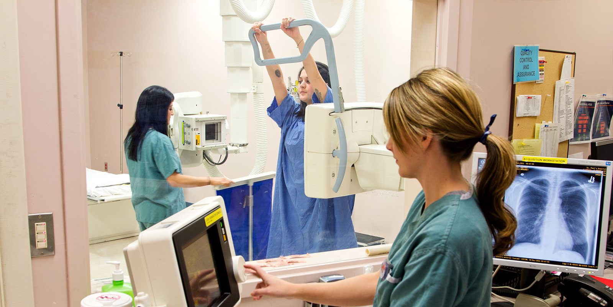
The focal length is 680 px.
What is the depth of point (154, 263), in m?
1.55
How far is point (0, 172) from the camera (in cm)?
172.5
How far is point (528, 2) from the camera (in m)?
2.66
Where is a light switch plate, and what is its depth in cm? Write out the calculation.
Location: (49, 235)
Edges: (40, 213), (43, 256)
Size in the image = √((43 - 40)² + (256 - 213)²) = 43 px
Physical size ≈ 11.4 cm
Depth = focal length × physical size / size in the image = 680 × 11.4 / 43 = 180.3 cm
